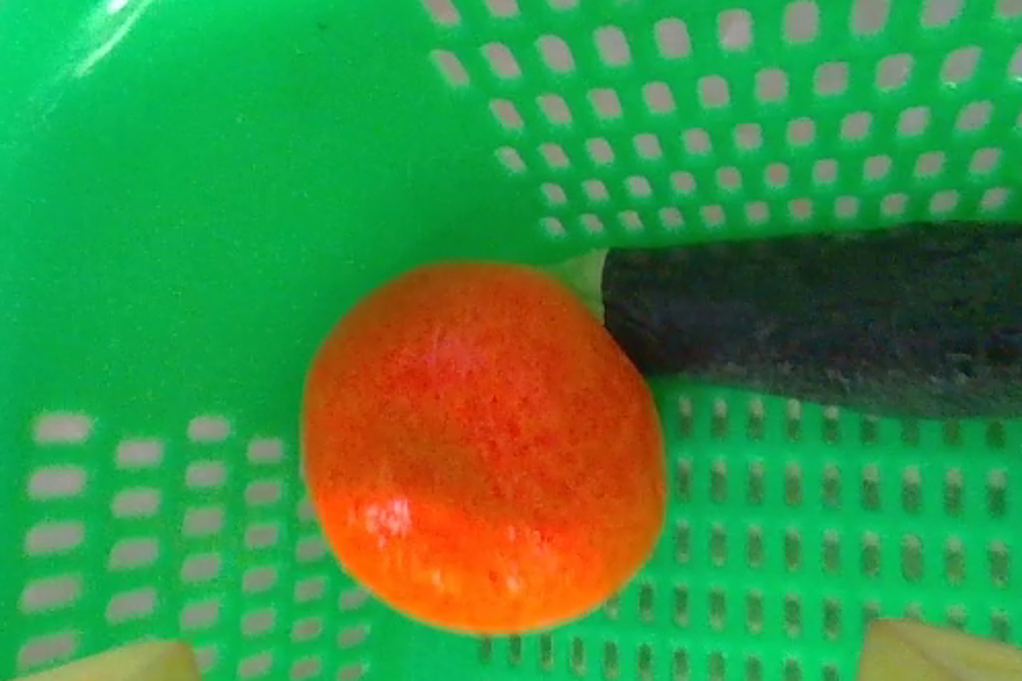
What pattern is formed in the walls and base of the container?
They have rows of small openings arranged in a grid.

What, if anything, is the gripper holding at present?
The gripper is not holding anything.

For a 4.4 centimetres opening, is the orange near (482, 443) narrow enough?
No

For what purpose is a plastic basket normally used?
Holding or carrying items

